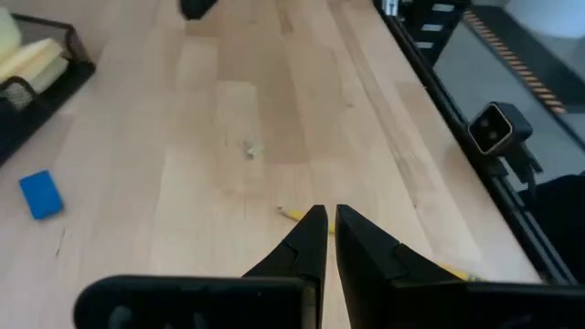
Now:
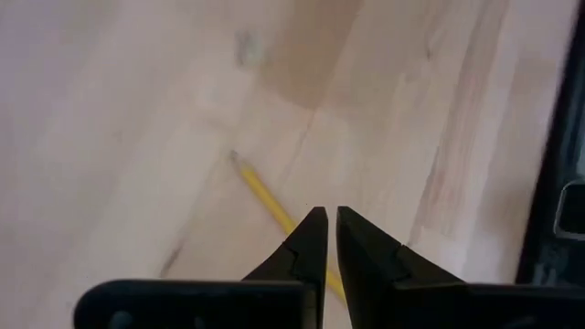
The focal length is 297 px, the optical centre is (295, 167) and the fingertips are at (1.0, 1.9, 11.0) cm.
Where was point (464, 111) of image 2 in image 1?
[389, 124]
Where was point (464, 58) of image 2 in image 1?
[368, 98]
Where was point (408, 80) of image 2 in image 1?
[347, 122]
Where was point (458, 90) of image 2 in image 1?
[378, 116]
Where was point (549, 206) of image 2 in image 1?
[470, 145]
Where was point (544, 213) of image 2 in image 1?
[471, 150]
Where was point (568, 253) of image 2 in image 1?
[505, 159]
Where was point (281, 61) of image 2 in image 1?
[274, 144]
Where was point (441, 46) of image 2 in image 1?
[352, 99]
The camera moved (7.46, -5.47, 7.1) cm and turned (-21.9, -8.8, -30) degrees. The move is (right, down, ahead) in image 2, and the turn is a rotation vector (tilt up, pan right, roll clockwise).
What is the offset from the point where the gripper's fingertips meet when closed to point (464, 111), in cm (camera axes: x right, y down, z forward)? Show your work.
Match in image 1: (389, 124)
Lens distortion: small
Corrected for the turn = (389, 124) rotated by (21.9, 8.8, 30) degrees = (497, 73)
Shift in y = 73 − 111 = -38 px
Pixels from centre = 73 − 167 = -94 px
Depth = (focal length × move down − pixels from centre × move ahead) ÷ shift = (297 × (-5.47) − (-94) × 7.1) ÷ (-38) = (-1624.59 − (-667.4)) ÷ (-38) = -957.19 ÷ (-38) = 25.2 cm
Right of the camera ≈ 14.6 cm
Down from the camera ≈ -4.8 cm
Offset = (right, down, depth) − fingertips = (14.6, -4.8, 25.2) − (1.0, 1.9, 11.0) = (13.6, -6.7, 14.2) cm
Would closing now pinch that exact spot? no
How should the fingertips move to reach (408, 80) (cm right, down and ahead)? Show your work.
Match in image 1: (347, 122)
Lens distortion: small
Corrected for the turn = (347, 122) rotated by (21.9, 8.8, 30) degrees = (455, 46)
Shift in x = 455 − 408 = 47 px
Pixels from centre = 455 − 295 = 160 px
Depth = (focal length × move right − pixels from centre × move ahead) ÷ shift = (297 × 7.46 − 160 × 7.1) ÷ 47 = (2215.62 − 1136) ÷ 47 = 1079.62 ÷ 47 = 23.0 cm
Right of the camera = (x − centre x) × depth ÷ focal length = (408 − 295) × 23.0 ÷ 297 = 8.8 cm
Down from the camera = (y − centre y) × depth ÷ focal length = (80 − 167) × 23.0 ÷ 297 = -6.7 cm
Offset = (right, down, depth) − fingertips = (8.8, -6.7, 23.0) − (1.0, 1.9, 11.0) = (7.8, -8.6, 12.0) cm
Would closing now pinch that exact spot? no
